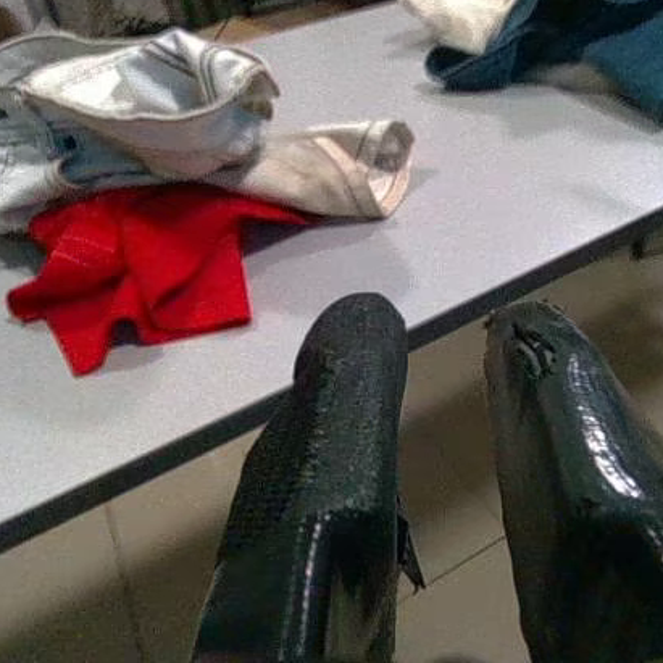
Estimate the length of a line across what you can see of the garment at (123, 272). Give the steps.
Real size ≈ 17.5 cm
Edges: (10, 309), (300, 216)
Apparent size = sqrt((300 - 10)^2 + (309 - 216)^2) = 305 px
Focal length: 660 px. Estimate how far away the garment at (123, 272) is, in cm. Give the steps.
Distance from the camera = focal length * real size / apparent size = 660 * 17.5 / 305 = 37.9 cm
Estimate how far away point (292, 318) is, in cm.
35.4
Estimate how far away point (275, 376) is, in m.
0.317
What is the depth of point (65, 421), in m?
0.309
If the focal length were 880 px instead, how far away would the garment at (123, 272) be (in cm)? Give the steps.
Distance from the camera = focal length * real size / apparent size = 880 * 17.5 / 305 = 50.5 cm
